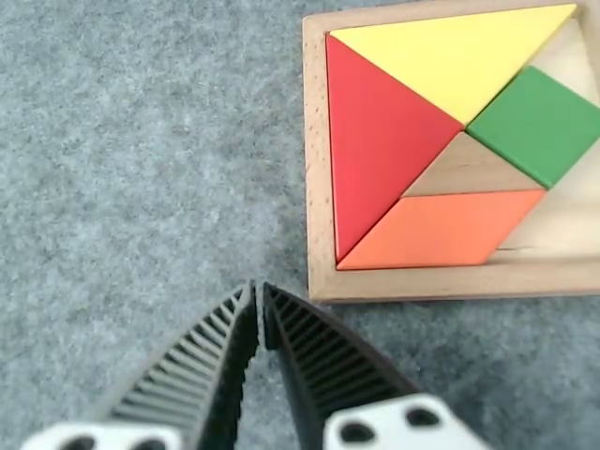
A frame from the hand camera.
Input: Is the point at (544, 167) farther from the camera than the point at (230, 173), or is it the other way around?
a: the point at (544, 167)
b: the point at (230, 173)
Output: b
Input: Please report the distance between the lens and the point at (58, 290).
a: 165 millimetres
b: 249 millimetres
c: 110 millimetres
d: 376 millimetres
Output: a
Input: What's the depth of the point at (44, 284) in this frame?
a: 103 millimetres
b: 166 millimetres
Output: b
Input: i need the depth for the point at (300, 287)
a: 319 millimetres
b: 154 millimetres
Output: b
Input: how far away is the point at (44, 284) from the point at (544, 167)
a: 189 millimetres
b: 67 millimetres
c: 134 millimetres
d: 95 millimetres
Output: a
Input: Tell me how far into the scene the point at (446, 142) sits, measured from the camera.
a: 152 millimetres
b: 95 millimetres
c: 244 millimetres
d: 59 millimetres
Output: a
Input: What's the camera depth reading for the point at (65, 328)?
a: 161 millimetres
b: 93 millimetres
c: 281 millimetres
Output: a
